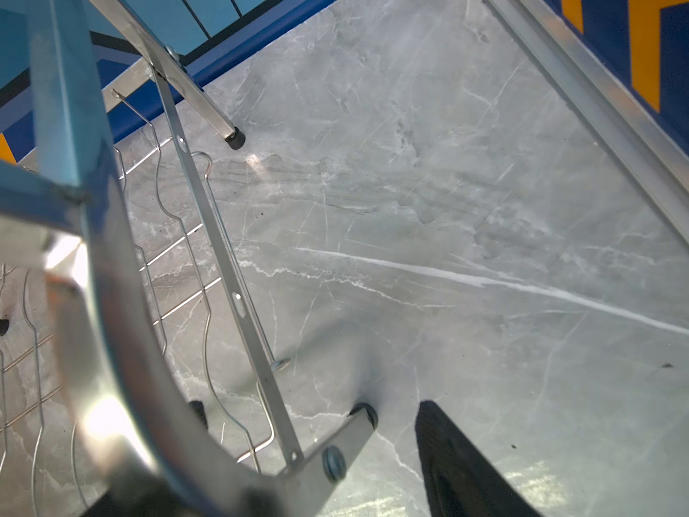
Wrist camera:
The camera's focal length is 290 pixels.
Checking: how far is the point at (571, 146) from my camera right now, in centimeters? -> around 18.7 centimeters
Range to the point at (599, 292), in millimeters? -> around 166 millimeters
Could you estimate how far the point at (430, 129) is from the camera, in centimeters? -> around 21.1 centimeters
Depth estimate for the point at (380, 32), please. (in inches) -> around 9.6 inches
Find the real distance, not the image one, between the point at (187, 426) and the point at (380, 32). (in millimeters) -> around 287 millimeters
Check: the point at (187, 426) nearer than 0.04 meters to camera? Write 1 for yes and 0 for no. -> 0
